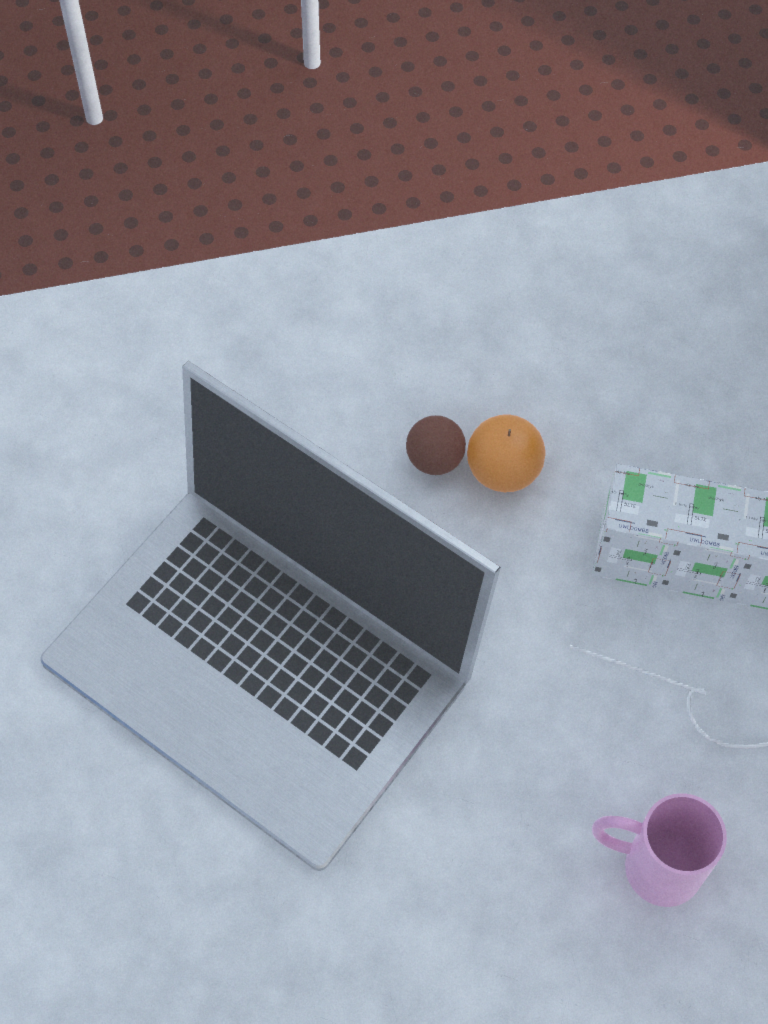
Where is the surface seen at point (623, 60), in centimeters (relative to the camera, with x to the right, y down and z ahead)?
(40.8, -77.0, 281.5)

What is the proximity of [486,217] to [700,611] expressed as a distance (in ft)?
1.586

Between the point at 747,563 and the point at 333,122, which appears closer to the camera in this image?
the point at 747,563

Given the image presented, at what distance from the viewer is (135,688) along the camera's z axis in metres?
1.465

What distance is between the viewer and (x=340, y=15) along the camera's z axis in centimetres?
285.5

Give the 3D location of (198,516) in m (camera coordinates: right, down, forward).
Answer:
(-0.173, 0.004, 1.544)

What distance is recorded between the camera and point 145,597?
150.5 centimetres

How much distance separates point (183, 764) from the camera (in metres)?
1.434

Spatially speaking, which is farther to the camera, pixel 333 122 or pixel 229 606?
pixel 333 122

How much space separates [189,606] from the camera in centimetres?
150.1

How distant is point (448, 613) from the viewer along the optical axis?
1.400 m

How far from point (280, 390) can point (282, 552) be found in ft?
0.617

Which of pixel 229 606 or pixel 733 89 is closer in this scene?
pixel 229 606

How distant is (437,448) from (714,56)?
1.561 meters

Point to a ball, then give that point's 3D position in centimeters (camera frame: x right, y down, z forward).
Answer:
(435, 445), at (4.8, -6.2, 153.5)

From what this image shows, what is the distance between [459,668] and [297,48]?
5.455 feet

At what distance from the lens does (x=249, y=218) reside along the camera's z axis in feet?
8.709

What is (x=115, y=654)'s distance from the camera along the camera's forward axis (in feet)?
4.856
